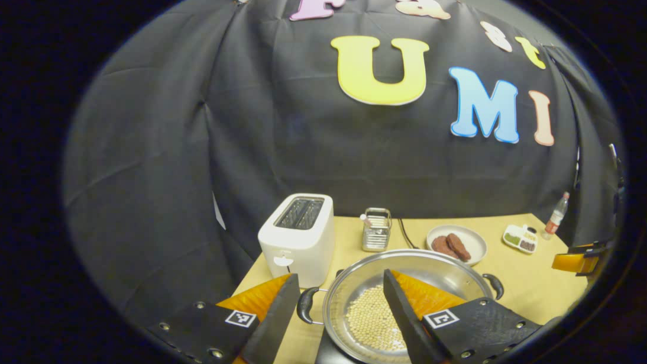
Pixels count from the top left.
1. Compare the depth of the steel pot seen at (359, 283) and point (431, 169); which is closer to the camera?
steel pot seen at (359, 283)
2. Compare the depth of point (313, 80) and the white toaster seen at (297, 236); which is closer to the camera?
white toaster seen at (297, 236)
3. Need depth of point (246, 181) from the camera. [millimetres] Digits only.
772
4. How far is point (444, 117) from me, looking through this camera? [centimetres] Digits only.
54.3
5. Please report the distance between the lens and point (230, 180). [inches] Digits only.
30.9
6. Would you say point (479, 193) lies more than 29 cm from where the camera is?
yes
